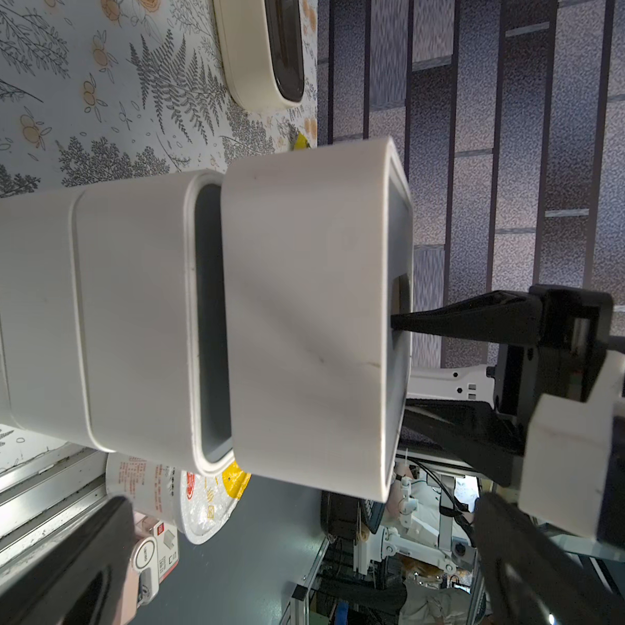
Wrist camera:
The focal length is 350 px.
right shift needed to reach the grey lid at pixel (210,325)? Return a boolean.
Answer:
false
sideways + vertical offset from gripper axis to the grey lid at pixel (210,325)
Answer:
left by 3.5 centimetres, up by 2.0 centimetres
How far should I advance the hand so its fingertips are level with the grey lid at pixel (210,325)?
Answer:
5.9 centimetres
